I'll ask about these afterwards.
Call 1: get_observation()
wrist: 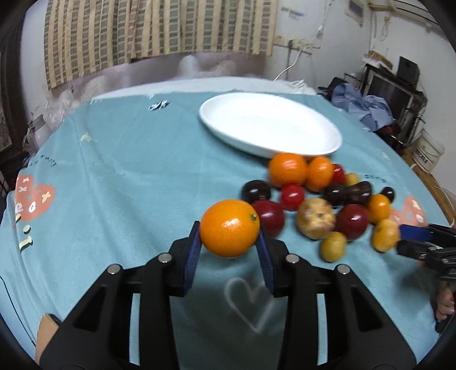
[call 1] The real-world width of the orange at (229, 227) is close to 0.037 m.
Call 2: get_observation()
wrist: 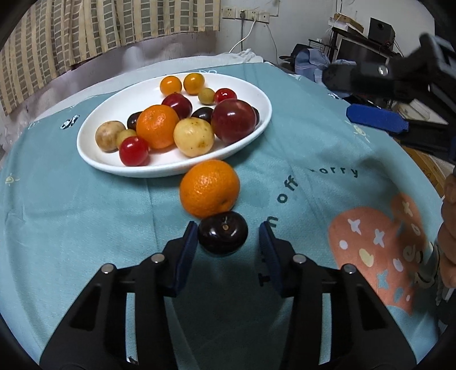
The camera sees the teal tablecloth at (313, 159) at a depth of 0.177 m.
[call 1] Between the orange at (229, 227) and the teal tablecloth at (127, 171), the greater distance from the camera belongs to the teal tablecloth.
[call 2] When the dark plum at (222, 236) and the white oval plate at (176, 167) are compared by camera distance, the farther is the white oval plate.
